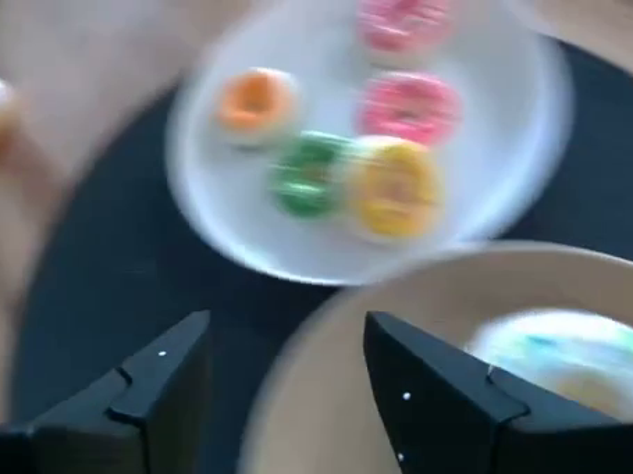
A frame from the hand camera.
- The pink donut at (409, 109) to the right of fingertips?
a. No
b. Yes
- b.
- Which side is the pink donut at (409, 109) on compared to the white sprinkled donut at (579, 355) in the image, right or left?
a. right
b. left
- b.
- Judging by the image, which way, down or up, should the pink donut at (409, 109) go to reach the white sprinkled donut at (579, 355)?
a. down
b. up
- a.
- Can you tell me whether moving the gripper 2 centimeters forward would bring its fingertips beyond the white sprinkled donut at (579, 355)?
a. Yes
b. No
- b.
